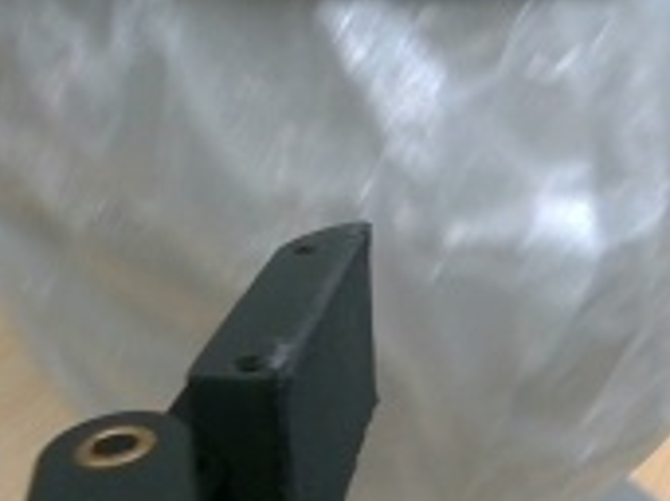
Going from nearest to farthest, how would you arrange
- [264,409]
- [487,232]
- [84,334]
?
[264,409] → [487,232] → [84,334]

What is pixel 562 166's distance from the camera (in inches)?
4.57

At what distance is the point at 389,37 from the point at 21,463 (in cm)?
29.1

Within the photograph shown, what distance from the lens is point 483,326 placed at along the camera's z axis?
117 millimetres

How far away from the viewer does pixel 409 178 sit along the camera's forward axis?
0.112 m

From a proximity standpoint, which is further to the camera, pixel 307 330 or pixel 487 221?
pixel 487 221

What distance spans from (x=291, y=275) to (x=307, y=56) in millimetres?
38

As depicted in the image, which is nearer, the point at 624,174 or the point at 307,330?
the point at 307,330

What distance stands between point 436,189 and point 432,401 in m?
0.032

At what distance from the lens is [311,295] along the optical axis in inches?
3.20

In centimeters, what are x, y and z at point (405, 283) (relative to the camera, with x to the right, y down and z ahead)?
(1.0, 0.4, 11.6)

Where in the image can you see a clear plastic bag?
[350,154]

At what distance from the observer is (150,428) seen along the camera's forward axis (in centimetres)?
7.1

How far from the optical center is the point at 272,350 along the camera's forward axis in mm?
74

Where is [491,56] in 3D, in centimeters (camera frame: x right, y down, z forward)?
(2.1, -2.6, 11.2)

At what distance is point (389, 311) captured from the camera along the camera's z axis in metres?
0.118

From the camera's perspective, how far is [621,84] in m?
0.116

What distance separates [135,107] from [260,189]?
2.3 centimetres
